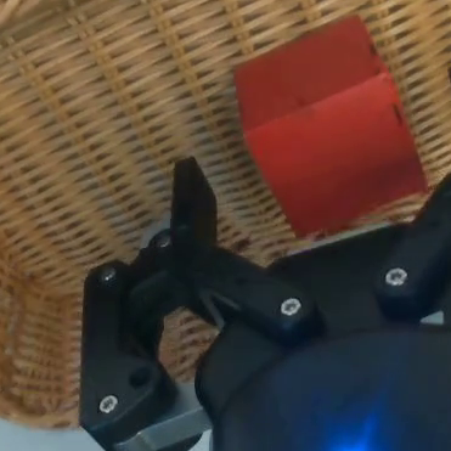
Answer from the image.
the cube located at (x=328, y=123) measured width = 1.9 inches
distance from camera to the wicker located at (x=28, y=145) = 11.5 inches
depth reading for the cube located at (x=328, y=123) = 8.9 inches
